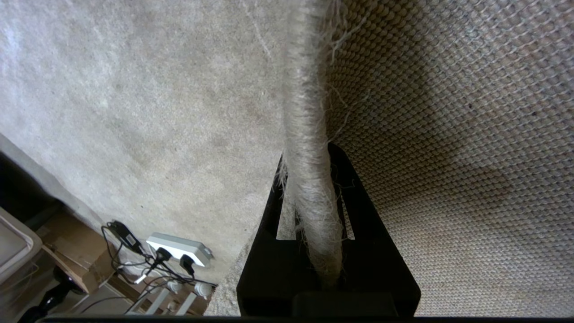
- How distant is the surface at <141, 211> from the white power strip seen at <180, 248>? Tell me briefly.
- Around 5.0 inches.
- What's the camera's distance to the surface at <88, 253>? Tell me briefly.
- Maybe 38.5 inches.
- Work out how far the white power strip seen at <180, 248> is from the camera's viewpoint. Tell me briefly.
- Looks like 26.1 inches.
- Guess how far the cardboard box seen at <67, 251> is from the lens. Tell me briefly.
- Close to 37.9 inches.
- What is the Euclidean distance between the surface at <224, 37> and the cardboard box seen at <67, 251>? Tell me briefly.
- Straight line: 40.9 inches.
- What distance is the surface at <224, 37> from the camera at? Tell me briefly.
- Estimated at 10.6 inches.
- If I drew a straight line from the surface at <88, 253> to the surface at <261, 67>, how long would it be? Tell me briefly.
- That's roughly 40.3 inches.
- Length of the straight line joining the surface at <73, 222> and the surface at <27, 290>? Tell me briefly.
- About 20.4 inches apart.
